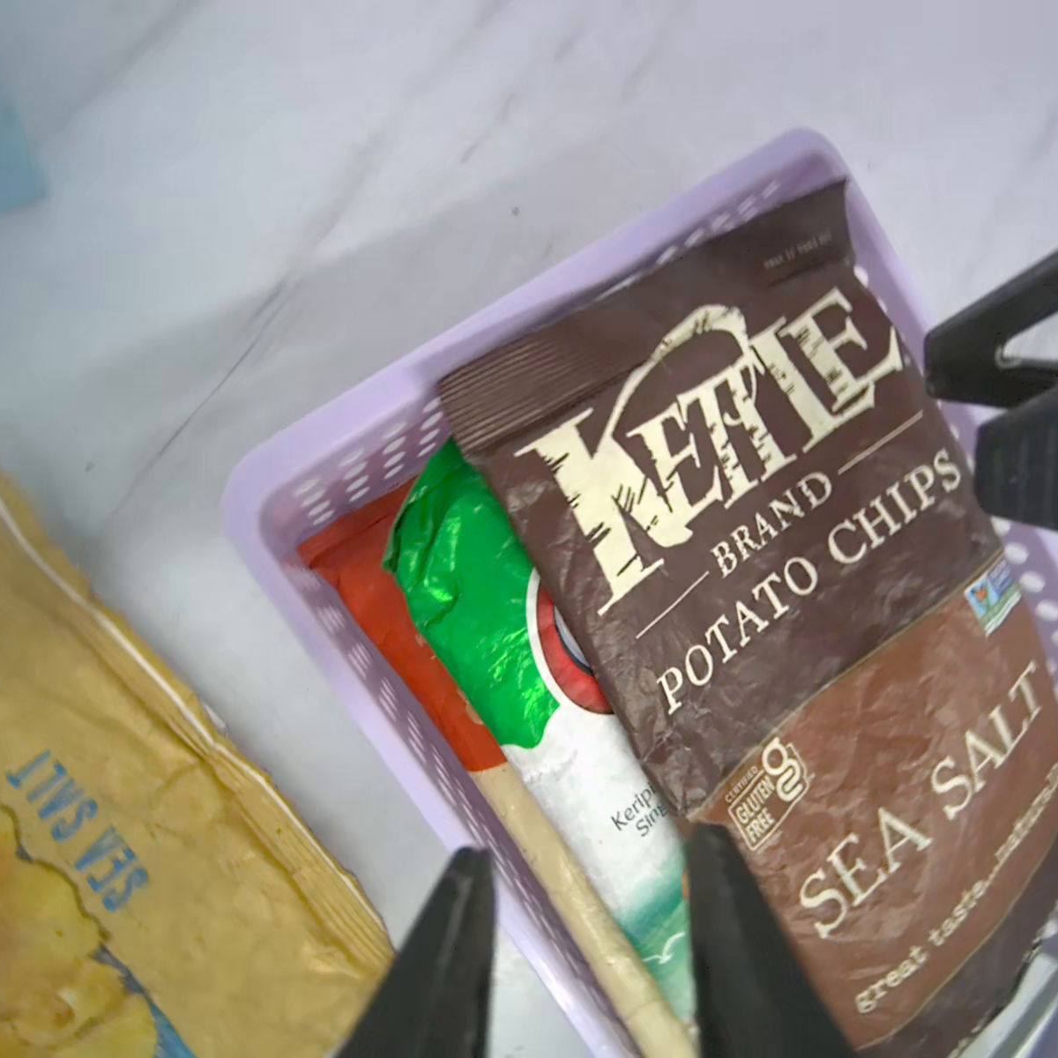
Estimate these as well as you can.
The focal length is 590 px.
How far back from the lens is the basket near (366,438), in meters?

About 0.167 m.

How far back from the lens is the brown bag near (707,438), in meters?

About 0.192 m.

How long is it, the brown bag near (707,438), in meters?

0.271 m or so.

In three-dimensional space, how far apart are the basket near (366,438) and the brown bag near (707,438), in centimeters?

~10.5 cm

